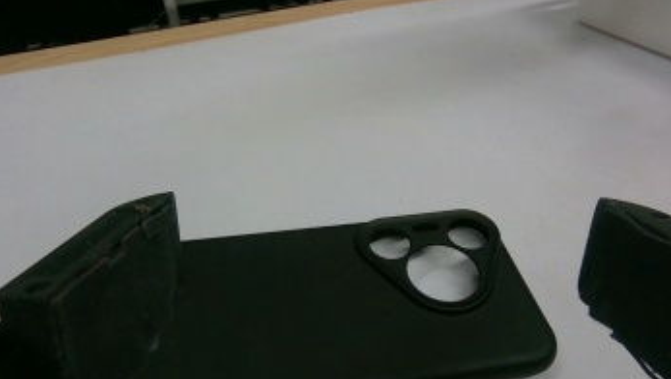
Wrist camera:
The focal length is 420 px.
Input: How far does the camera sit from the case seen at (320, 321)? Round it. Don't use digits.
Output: fifteen centimetres
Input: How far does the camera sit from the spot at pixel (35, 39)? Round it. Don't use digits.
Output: one hundred sixty-four centimetres
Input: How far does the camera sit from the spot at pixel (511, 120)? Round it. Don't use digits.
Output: twenty-eight centimetres
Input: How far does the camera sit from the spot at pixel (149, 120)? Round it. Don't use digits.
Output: twenty-eight centimetres
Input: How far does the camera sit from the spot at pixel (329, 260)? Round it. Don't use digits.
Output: seventeen centimetres
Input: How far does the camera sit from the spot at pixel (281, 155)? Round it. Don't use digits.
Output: twenty-five centimetres
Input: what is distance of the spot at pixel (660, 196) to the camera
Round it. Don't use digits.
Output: twenty-two centimetres
